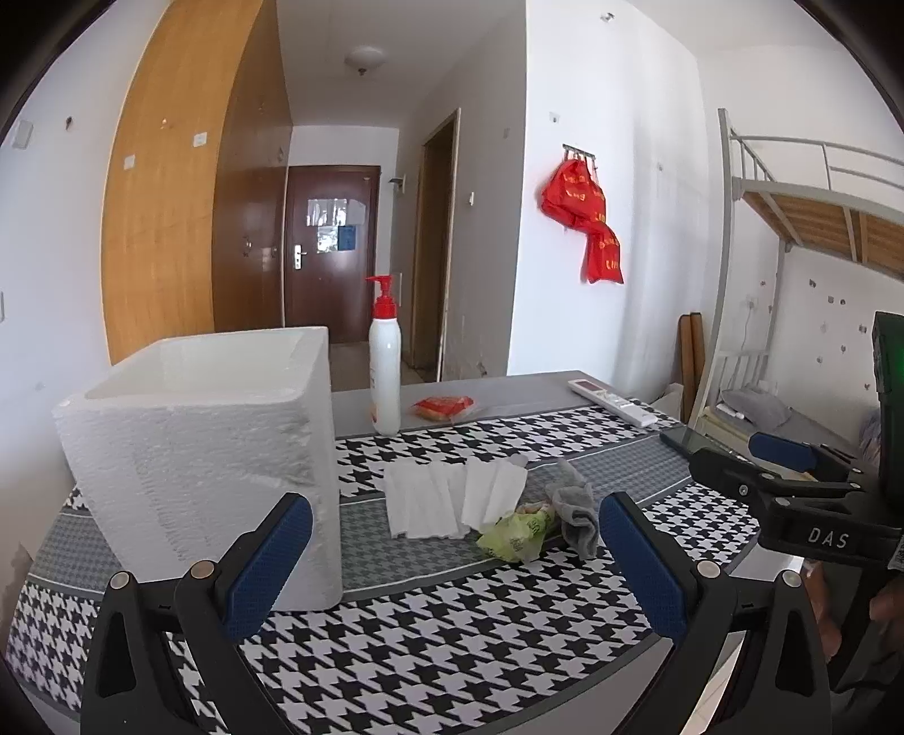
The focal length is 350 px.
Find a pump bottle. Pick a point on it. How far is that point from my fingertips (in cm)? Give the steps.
Where the fingertips would meet: pixel (453, 484), depth ≈ 13.1 cm
Pump bottle: pixel (386, 372), depth ≈ 41.0 cm
Forward = object depth - fingertip depth = 41.0 - 13.1 = 27.9 cm
Right of the fingertips ≈ -8.1 cm
Down from the fingertips ≈ -6.0 cm
Straight-line distance = √(forward² + right² + down²) = √(27.9² + (-8.1)² + (-6.0)²) = 29.7 cm
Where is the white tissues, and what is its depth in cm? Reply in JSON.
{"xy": [452, 498], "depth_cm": 33.1}
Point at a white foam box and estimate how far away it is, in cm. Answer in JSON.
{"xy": [197, 452], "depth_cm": 13.3}
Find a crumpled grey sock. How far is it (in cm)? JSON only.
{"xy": [577, 511], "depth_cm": 24.5}
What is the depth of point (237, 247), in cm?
141.4
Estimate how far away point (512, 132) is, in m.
1.260
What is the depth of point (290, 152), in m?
2.766
